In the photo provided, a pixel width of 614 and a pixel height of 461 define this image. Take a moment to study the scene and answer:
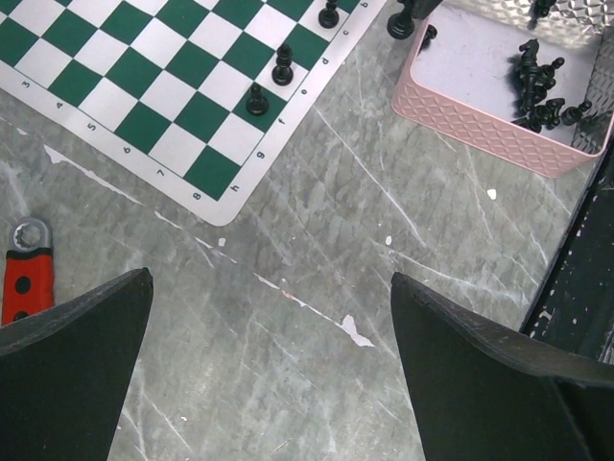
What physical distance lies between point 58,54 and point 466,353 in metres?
0.420

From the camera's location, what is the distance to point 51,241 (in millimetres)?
332

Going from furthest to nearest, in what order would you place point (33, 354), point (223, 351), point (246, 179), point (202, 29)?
point (202, 29)
point (246, 179)
point (223, 351)
point (33, 354)

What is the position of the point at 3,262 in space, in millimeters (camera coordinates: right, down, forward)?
(-249, 26, 325)

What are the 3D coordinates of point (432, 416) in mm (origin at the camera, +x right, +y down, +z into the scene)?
(33, 49, 109)

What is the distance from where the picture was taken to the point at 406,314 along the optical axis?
0.132 m

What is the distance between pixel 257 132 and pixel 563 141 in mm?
284

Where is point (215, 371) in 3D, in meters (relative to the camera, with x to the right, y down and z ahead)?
(-0.073, 0.112, 0.327)

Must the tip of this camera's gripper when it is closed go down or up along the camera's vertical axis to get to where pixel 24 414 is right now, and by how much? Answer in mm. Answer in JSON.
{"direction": "down", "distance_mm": 17}

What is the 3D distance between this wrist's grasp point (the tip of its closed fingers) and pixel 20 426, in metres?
0.087

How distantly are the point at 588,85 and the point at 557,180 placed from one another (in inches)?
4.09

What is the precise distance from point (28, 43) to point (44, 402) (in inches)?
15.73

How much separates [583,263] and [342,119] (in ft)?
0.820

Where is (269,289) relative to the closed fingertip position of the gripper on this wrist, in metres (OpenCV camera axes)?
(-0.018, 0.031, 0.195)

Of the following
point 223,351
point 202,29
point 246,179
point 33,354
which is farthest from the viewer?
point 202,29

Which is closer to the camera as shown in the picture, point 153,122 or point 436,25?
point 153,122

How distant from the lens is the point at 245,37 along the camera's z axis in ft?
1.261

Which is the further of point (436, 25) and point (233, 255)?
point (436, 25)

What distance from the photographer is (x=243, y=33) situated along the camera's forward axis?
38.5cm

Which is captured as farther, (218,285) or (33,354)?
(218,285)

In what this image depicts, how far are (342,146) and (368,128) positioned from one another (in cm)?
3.1

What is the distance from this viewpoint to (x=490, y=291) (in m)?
0.364

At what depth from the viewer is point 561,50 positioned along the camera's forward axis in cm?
41.7

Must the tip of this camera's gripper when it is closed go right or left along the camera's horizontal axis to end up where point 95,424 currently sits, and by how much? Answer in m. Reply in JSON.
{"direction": "left", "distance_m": 0.042}

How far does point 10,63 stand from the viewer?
356mm

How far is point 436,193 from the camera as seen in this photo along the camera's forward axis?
376mm

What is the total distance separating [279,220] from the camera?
356 mm
